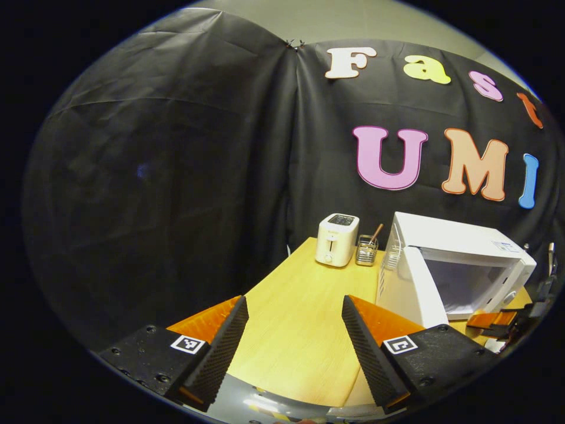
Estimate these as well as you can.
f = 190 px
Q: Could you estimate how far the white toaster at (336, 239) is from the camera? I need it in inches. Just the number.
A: 22.7
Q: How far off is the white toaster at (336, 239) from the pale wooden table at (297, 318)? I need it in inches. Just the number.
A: 12.1
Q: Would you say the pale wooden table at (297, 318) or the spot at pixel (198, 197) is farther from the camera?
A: spot at pixel (198, 197)
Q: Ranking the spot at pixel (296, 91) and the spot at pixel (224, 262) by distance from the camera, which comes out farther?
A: spot at pixel (296, 91)
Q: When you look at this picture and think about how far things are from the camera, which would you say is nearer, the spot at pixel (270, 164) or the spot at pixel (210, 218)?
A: spot at pixel (210, 218)
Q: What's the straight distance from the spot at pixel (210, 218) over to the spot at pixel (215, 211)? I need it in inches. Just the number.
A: 1.2
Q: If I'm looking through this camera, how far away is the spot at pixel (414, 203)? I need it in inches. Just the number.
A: 24.5
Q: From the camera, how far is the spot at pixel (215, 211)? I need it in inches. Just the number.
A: 22.1
